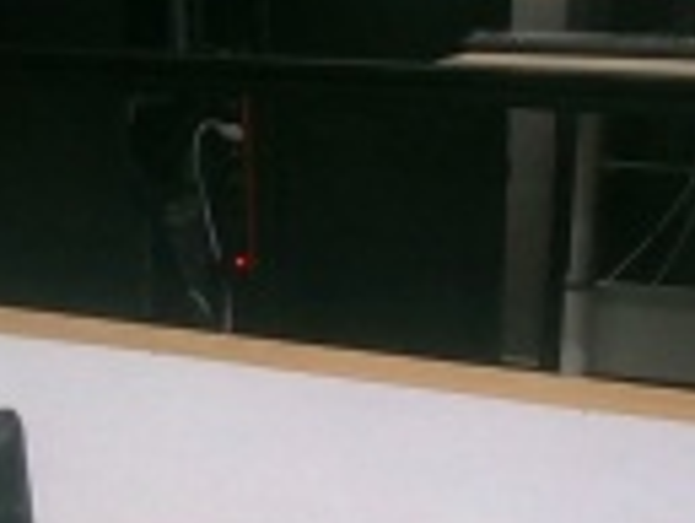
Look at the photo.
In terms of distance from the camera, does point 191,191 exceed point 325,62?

yes

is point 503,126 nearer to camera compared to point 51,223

no

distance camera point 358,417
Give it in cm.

48 cm

